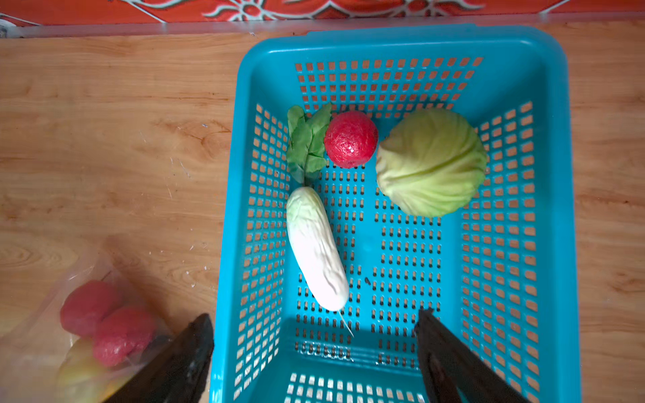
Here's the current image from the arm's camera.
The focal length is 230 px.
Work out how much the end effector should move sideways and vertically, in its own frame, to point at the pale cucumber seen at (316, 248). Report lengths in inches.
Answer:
0.1 inches to the right / 2.6 inches down
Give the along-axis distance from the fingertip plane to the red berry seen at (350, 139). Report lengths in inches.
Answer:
6.8 inches
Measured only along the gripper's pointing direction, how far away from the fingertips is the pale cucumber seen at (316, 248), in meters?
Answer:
0.127 meters
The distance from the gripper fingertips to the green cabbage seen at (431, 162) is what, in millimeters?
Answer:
163 millimeters
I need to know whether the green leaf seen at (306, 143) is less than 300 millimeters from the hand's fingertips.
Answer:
Yes
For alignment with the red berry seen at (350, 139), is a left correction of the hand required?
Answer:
No
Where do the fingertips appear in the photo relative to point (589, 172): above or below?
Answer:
Below
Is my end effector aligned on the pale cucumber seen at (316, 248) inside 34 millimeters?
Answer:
No
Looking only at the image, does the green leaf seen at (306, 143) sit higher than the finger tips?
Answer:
Yes
